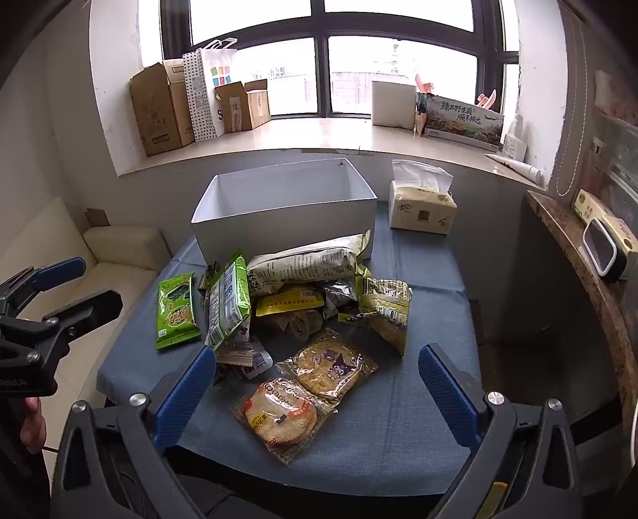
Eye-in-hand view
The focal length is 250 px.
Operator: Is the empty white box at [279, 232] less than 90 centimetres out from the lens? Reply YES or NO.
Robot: YES.
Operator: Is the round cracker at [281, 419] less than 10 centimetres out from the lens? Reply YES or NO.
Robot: NO.
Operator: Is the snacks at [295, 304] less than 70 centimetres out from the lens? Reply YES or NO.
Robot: YES.
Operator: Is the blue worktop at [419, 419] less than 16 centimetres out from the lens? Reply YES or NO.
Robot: NO.
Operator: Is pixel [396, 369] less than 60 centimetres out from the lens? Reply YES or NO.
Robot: YES.
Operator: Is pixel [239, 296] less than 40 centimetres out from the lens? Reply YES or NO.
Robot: YES.
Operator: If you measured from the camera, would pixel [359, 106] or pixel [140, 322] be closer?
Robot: Pixel [140, 322].
